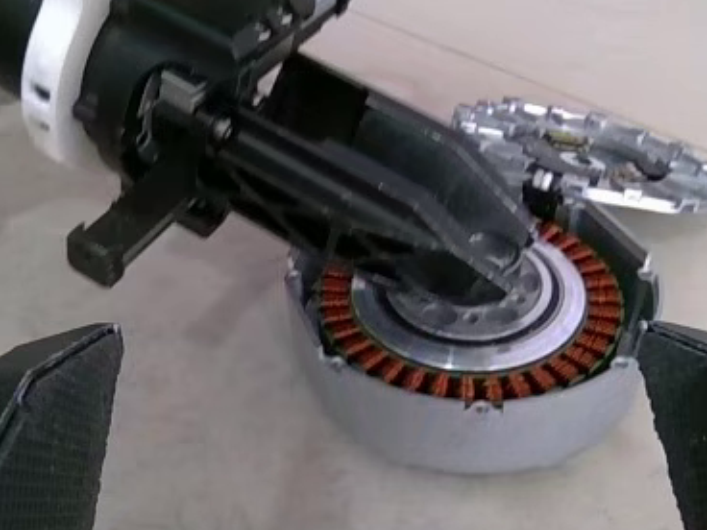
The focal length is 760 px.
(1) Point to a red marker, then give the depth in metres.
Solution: I can't find the red marker in this picture.
